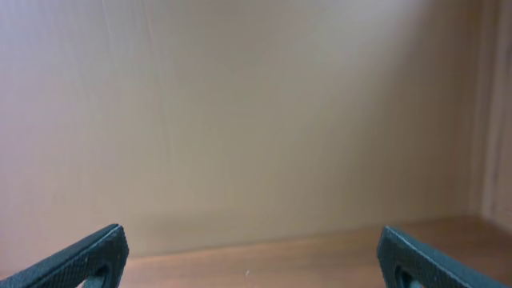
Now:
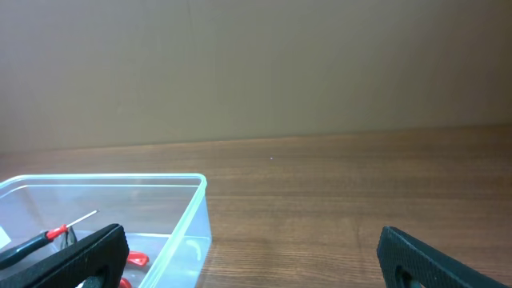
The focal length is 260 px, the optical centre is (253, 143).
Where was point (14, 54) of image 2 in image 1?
out of view
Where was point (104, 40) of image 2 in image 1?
[89, 168]
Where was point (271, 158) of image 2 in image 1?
[249, 272]
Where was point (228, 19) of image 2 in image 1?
[204, 149]
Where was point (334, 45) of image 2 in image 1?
[294, 166]
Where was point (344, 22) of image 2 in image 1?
[300, 149]
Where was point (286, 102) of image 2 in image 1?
[258, 212]
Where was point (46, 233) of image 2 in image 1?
out of view
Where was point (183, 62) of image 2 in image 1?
[164, 183]
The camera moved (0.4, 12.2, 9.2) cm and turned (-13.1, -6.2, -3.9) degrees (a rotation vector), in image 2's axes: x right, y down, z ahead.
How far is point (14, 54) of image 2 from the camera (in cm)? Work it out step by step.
In image 1: out of view, so can't triangulate
Depth by eye ≈ 64.2 cm
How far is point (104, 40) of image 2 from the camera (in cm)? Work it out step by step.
In image 1: (89, 168)
Lens distortion: small
With the camera's turn undone = (89, 168) rotated by (13.1, 6.2, 3.9) degrees = (126, 99)
Shift in y = 99 - 40 = 59 px
Pixels from centre = 99 - 143 = -44 px
Depth = (focal length · move down - pixels from centre · move ahead) / shift = (260 · 12.2 - (-44) · 9.2) / 59 = (3172 - (-404.8)) / 59 = 3576.8 / 59 = 60.6 cm
